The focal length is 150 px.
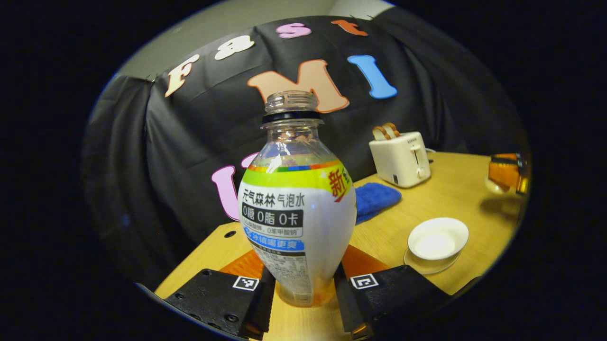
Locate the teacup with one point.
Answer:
(437, 239)

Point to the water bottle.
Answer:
(298, 208)

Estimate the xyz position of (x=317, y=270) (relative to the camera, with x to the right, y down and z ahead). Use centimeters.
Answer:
(0.8, 6.2, 6.9)

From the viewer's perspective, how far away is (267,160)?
65mm

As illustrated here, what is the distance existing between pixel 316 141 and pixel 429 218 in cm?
28.9

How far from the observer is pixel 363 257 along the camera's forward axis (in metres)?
0.091

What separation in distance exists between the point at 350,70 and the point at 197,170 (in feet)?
2.855

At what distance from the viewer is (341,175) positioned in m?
0.066

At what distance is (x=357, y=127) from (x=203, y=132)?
2.206ft

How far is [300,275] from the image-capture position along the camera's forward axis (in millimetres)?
70

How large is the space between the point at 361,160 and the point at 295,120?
0.573 metres

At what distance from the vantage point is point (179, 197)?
1.805 ft

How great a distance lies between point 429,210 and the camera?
0.728 feet

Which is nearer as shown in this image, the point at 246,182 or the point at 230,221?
the point at 246,182

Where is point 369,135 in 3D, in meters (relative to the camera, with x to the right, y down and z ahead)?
(0.270, -0.180, 0.565)

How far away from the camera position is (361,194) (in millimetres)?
382

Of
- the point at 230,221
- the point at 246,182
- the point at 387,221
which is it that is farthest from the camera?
the point at 230,221

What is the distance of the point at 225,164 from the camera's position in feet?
1.956

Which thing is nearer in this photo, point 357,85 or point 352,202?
point 352,202
